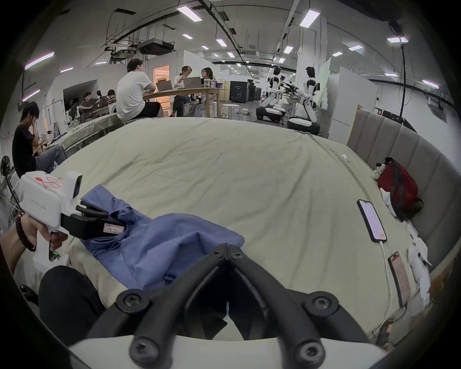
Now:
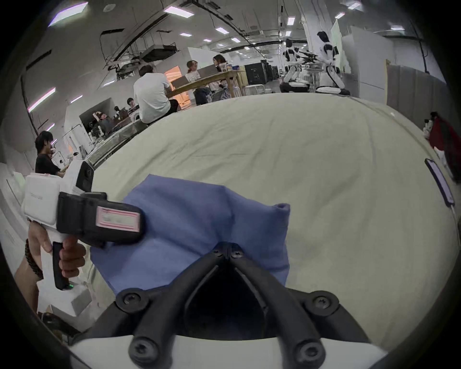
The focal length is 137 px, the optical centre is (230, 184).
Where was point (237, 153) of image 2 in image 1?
[183, 179]
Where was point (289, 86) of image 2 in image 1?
[265, 111]
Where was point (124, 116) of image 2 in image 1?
[103, 105]
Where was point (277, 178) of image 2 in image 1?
[202, 203]
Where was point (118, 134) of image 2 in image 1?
[94, 124]
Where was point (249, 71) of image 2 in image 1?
[233, 87]
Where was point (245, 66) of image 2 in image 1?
[231, 82]
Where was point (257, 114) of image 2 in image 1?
[214, 144]
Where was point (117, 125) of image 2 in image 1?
[95, 112]
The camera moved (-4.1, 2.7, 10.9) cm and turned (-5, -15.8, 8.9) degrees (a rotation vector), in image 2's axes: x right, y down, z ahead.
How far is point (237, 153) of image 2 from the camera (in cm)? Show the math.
Same point in image 1: (183, 179)
Lens distortion: small
Corrected for the turn = (183, 179) rotated by (5, 15.8, -8.9) degrees = (221, 172)
Parallax in y = 172 - 153 = 19 px
Pixels from centre = 172 - 184 = -12 px
Depth = (focal length * move down - pixels from centre * move ahead) / parallax = (137 * 2.7 - (-12) * 10.9) / 19 = (369.9 - (-130.8)) / 19 = 500.7 / 19 = 26.4 cm
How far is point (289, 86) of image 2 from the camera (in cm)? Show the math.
Same point in image 1: (265, 111)
Lens distortion: too large to triangulate
Depth: about 249.5 cm
